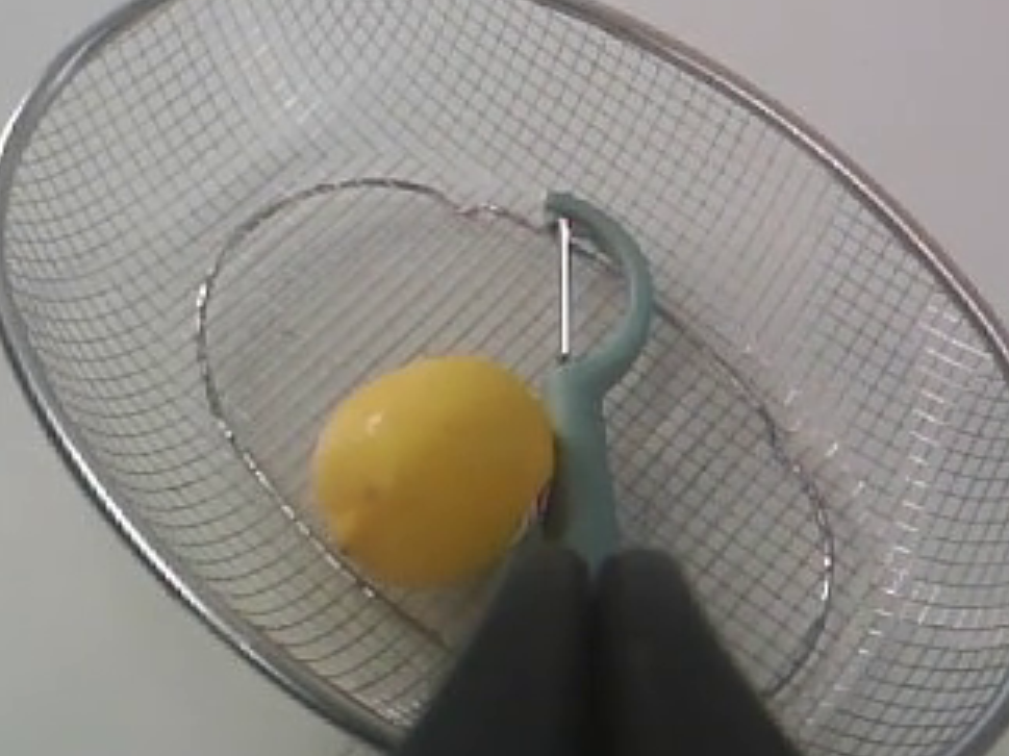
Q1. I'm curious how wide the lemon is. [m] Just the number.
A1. 0.062

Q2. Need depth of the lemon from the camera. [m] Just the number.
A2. 0.389

